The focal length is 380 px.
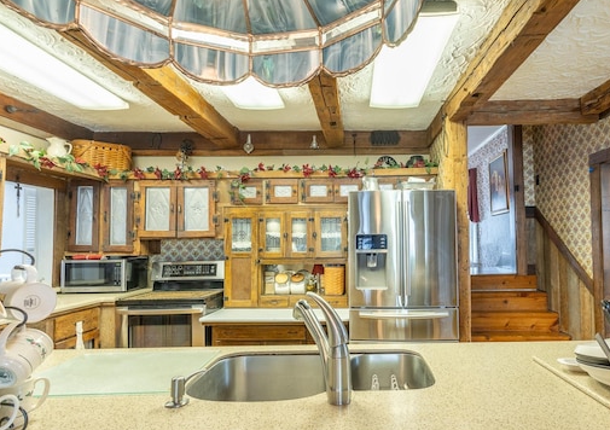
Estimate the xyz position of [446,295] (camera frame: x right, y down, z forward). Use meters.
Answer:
(1.10, 0.63, 2.89)

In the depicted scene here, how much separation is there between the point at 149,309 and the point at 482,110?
3138 mm

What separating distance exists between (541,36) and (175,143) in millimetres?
3386

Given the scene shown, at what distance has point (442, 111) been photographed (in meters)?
3.21

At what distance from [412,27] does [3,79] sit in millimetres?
3022

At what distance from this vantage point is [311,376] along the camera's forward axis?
5.01 ft

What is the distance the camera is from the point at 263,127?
3.93m

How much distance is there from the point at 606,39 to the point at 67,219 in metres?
4.45

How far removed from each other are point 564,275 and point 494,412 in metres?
3.42

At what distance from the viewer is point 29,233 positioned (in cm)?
380

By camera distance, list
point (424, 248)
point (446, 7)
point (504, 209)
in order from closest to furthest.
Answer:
1. point (446, 7)
2. point (424, 248)
3. point (504, 209)

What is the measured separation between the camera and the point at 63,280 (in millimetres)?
3591

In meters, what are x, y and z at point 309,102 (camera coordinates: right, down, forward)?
(0.05, -0.92, 3.19)

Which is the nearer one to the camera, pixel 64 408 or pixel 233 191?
pixel 64 408

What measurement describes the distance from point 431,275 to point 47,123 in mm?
3492

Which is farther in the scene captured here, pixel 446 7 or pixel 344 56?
pixel 446 7

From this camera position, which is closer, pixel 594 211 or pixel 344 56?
pixel 344 56

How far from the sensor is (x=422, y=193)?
9.76 feet

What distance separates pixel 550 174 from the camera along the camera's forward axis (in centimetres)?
395

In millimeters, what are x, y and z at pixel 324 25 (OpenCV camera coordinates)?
(59, -542, 1131)

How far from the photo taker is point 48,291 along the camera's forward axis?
1.05 metres

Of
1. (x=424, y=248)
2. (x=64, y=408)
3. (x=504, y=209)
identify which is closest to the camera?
(x=64, y=408)

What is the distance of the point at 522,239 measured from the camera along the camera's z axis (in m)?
4.09
